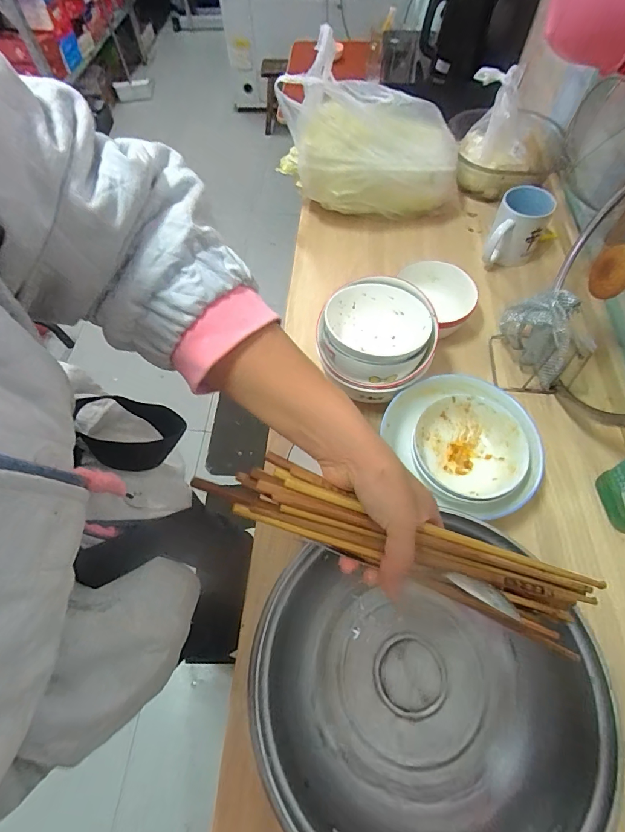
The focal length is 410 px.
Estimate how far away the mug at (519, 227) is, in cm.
67.5
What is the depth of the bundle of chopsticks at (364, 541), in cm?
28.6
